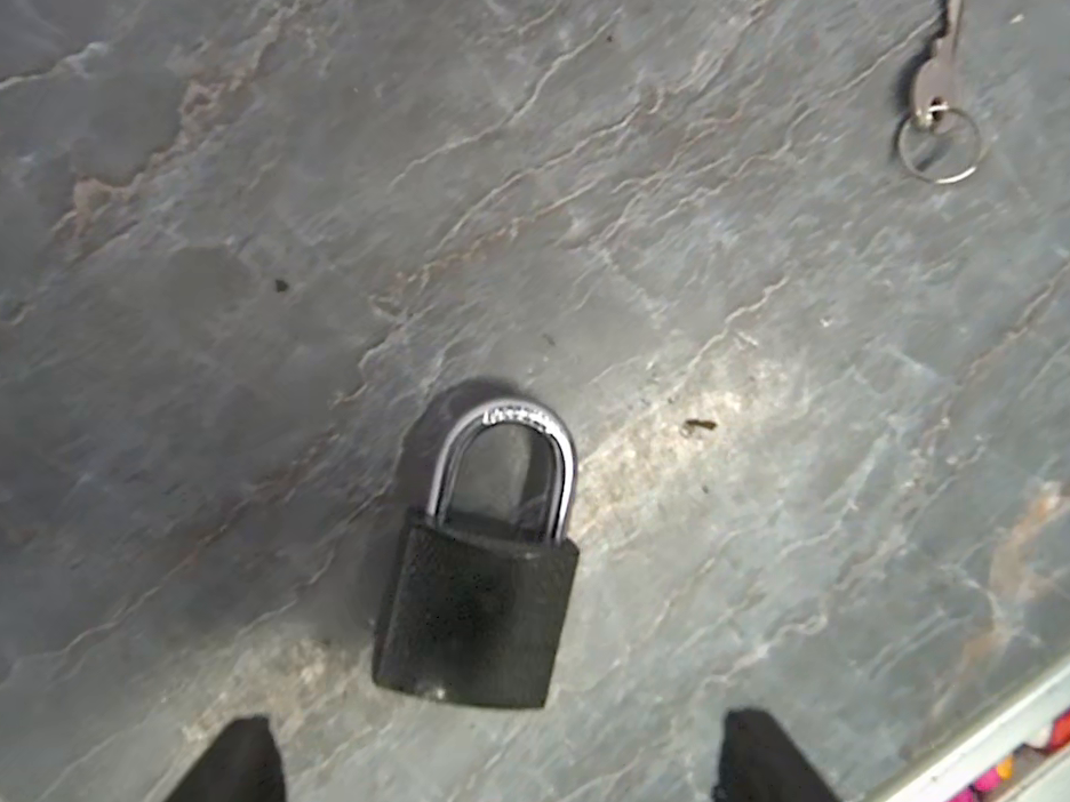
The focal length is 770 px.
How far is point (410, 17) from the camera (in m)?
0.136
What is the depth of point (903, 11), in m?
0.154
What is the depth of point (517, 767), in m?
0.150
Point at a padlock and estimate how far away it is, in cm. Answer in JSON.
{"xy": [468, 634], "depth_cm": 13.3}
